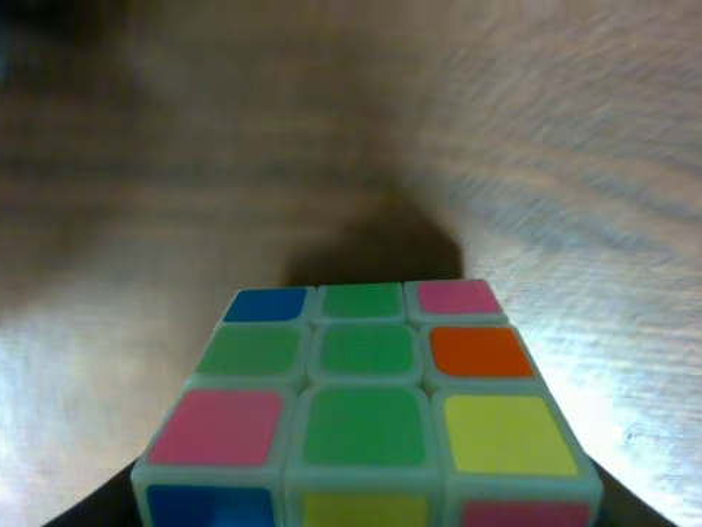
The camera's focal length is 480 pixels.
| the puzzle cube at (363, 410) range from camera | 7 cm. |
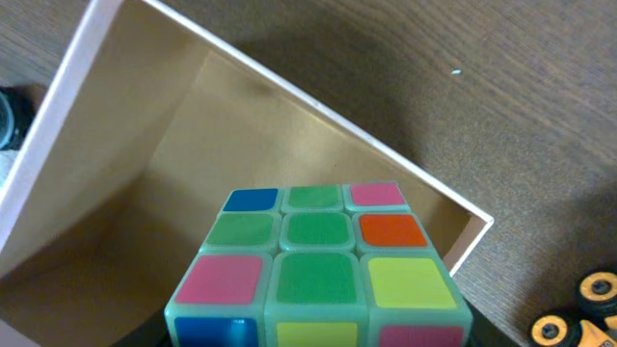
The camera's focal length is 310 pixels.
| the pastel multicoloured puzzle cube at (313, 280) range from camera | 6 cm. |
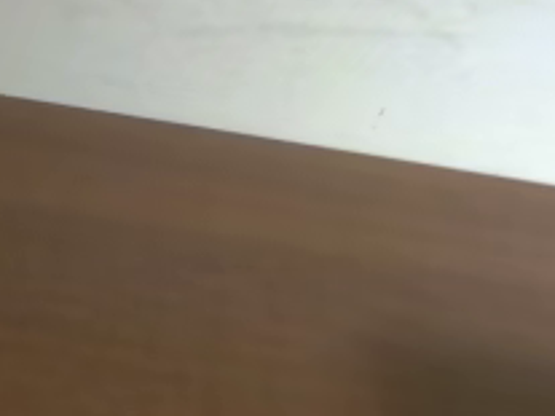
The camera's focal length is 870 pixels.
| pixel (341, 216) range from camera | 55 cm. |
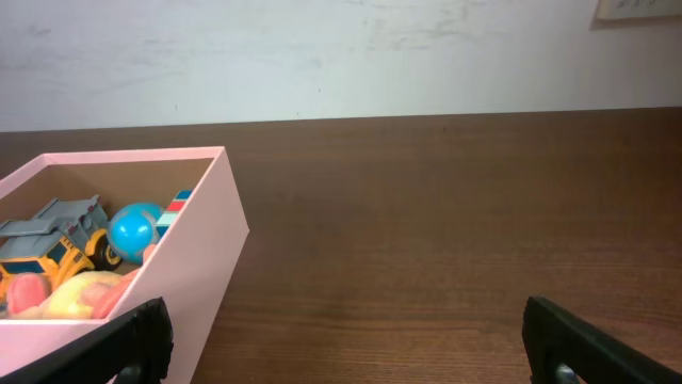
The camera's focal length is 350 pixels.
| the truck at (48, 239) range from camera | 28 cm. |
